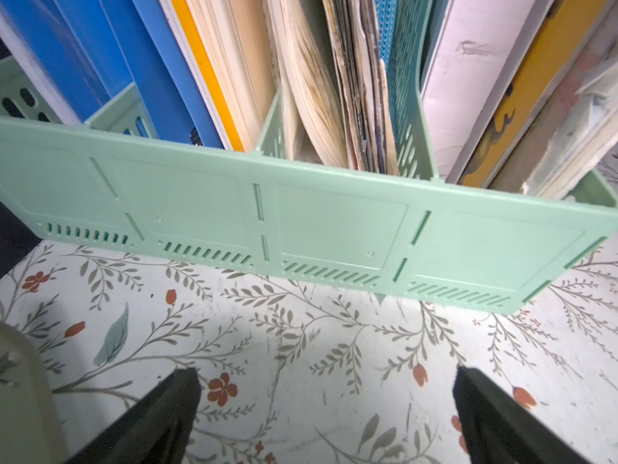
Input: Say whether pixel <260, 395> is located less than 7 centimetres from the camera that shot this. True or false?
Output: False.
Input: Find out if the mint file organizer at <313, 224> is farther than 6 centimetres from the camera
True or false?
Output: True.
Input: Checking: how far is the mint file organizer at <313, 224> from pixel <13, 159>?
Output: About 15.2 centimetres.
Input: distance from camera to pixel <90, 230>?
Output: I'd estimate 18.2 centimetres.
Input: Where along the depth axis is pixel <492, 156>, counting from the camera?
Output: 16.1 centimetres from the camera.
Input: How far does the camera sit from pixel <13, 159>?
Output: I'd say 14.2 centimetres.
